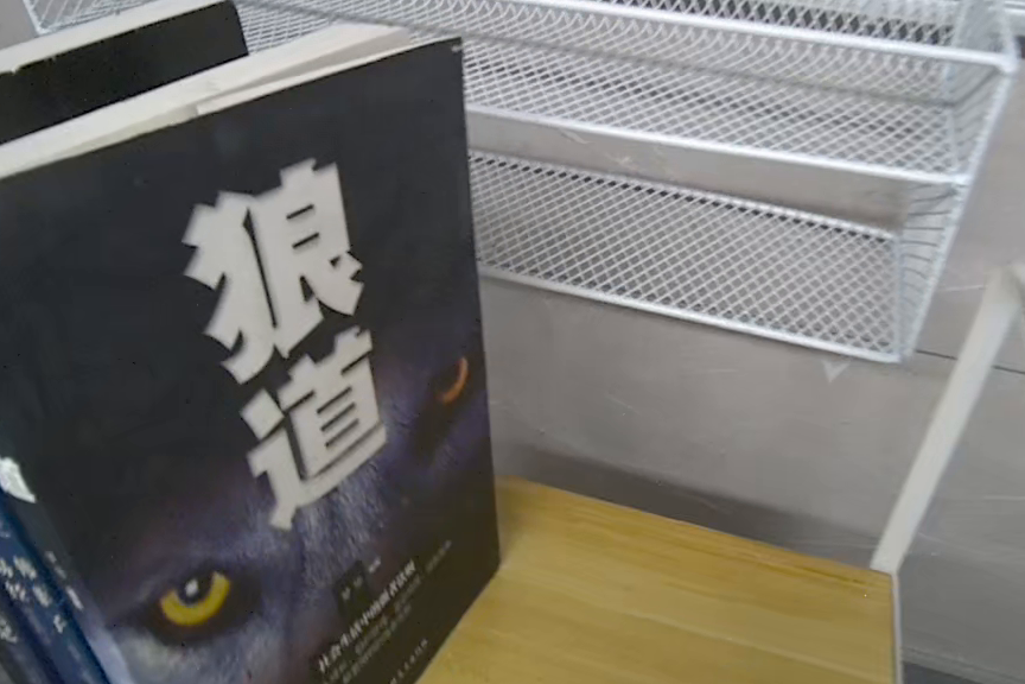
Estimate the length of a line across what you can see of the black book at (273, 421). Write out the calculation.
Physical size ~ 14.3 cm
Edge pixels: (37, 548), (479, 311)
Size in the image = sqrt((479 - 37)**2 + (548 - 311)**2) = 502 px
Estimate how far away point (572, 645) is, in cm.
32.9
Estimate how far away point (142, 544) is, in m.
0.19
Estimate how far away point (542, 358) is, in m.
0.56
